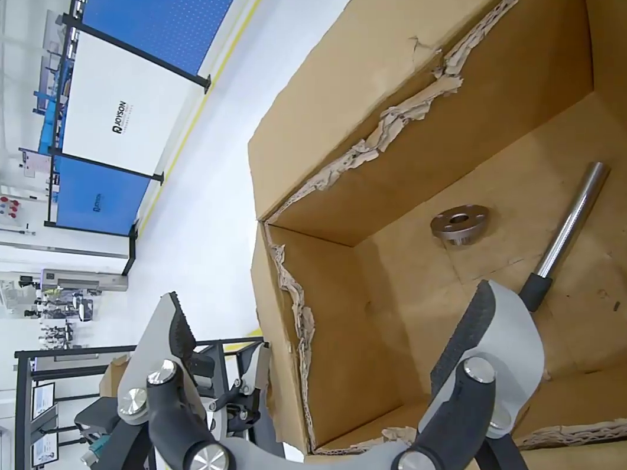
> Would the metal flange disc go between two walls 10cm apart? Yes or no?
Yes
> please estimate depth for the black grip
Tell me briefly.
24.4cm from the camera.
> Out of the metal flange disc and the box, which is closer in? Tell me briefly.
Should be the box.
